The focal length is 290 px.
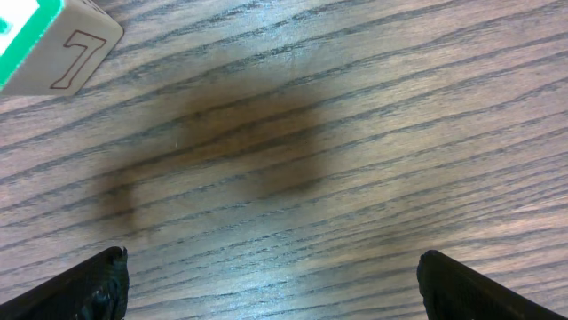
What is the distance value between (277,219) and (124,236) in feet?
0.191

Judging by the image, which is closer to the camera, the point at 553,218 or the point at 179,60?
the point at 179,60

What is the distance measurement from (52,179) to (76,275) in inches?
1.84

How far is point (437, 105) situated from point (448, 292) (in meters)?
0.065

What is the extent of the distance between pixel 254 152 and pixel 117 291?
0.062 meters

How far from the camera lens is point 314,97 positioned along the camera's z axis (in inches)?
4.05

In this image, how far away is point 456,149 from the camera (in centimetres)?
11.2

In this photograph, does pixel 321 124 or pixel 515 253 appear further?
pixel 515 253

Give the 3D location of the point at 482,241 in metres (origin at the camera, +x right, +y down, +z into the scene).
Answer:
(0.087, 0.036, 0.123)

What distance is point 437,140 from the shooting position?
0.111 m

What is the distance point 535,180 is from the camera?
0.389ft

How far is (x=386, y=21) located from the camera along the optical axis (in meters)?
0.099

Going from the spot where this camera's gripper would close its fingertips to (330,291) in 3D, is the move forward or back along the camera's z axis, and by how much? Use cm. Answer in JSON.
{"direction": "forward", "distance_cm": 2.7}

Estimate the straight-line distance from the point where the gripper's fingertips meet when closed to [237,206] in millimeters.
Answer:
28

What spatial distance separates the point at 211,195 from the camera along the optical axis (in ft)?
0.353

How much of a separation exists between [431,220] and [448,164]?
0.078ft

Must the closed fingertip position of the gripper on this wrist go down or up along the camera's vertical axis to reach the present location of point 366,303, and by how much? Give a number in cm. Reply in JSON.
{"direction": "down", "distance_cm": 2.8}

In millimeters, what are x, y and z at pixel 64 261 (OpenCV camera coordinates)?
(-82, 39, 108)

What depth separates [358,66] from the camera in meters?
0.102

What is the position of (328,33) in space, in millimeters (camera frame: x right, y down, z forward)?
(16, -43, 99)

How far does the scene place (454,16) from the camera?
10.1 centimetres

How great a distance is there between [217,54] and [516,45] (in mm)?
109

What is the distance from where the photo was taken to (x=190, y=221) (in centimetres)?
10.9

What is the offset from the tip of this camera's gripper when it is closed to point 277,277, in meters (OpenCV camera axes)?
(-0.001, 0.014, 0.023)
